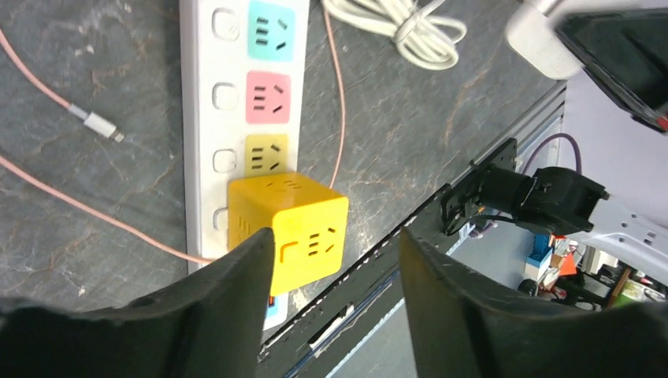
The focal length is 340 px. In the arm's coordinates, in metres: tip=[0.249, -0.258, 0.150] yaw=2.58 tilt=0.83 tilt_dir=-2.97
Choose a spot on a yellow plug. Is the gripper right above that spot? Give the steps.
Yellow plug: at (283, 202)
Where the gripper would land: (231, 172)
Offset right in the picture ≈ 0.011 m
Offset up in the picture ≈ -0.010 m
Picture right, in the arm's axes = (cos(yaw), sin(yaw)) = (cos(2.58), sin(2.58)) = (-0.846, 0.533)
Picture up, in the arm's axes = (-sin(yaw), cos(yaw)) = (-0.533, -0.846)
Move = offset right × picture right + offset up × picture up = 0.011 × (-0.846, 0.533) + (-0.010) × (-0.533, -0.846) = (-0.004, 0.014) m
New position = tip + move = (0.249, -0.258) + (-0.004, 0.014) = (0.245, -0.244) m
Length of the move = √((-0.004)² + 0.014²) = 0.015 m
Lined up (within 0.02 m)? 0.015 < 0.02, so yes
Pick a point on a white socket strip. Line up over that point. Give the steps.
White socket strip: at (242, 35)
Where the gripper would land: (231, 172)
Offset right in the picture ≈ 0.016 m
Offset up in the picture ≈ 0.086 m
Picture right, in the arm's axes = (cos(yaw), sin(yaw)) = (cos(2.58), sin(2.58)) = (-0.846, 0.533)
Picture up, in the arm's axes = (-sin(yaw), cos(yaw)) = (-0.533, -0.846)
Move = offset right × picture right + offset up × picture up = 0.016 × (-0.846, 0.533) + 0.086 × (-0.533, -0.846) = (-0.059, -0.064) m
New position = tip + move = (0.249, -0.258) + (-0.059, -0.064) = (0.190, -0.322) m
Length of the move = √((-0.059)² + (-0.064)²) = 0.087 m
Lined up to begin with (within 0.02 m)? 0.087 ≥ 0.02, so no
